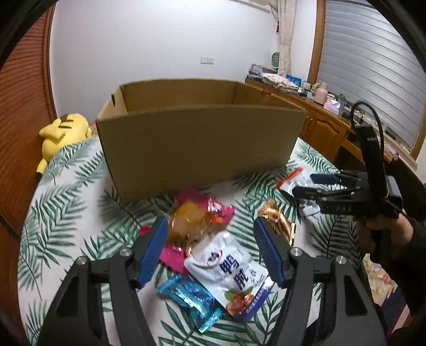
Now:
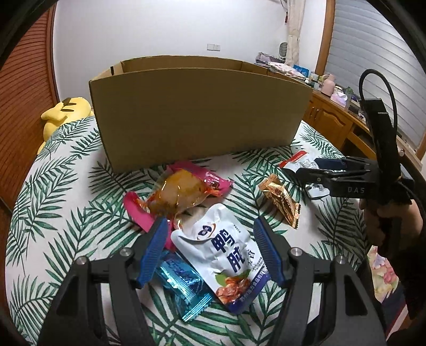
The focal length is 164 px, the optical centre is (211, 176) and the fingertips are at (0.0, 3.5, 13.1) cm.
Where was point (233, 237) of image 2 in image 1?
[237, 261]
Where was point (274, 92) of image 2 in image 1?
[270, 122]
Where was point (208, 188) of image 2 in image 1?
[212, 216]
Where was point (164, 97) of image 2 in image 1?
[169, 136]
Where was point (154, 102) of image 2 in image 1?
[160, 141]
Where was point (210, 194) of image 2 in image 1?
[215, 222]
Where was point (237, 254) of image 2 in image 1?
[241, 275]
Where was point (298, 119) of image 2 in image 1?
[293, 142]
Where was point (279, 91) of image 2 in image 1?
[275, 121]
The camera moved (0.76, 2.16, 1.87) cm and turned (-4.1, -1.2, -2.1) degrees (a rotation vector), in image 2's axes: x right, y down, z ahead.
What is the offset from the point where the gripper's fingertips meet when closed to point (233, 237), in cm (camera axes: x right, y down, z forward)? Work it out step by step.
Match in image 1: (237, 261)
Lens distortion: too large to triangulate
Depth: about 12.6 cm
Right of the camera: about 1.8 cm
Down from the camera: about 5.0 cm
From the fingertips = (right, down, depth) - fingertips = (1.8, 5.0, 12.6) - (0.0, 3.5, 13.1) = (1.8, 1.5, -0.5) cm
Would closing now pinch that exact spot? maybe
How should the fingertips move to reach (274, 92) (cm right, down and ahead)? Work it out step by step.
Match in image 1: (270, 122)
Lens distortion: too large to triangulate
Depth: about 18.4 cm
Right of the camera: about 8.3 cm
Down from the camera: about -11.2 cm
From the fingertips = (right, down, depth) - fingertips = (8.3, -11.2, 18.4) - (0.0, 3.5, 13.1) = (8.3, -14.7, 5.3) cm
Would closing now pinch that exact spot? no
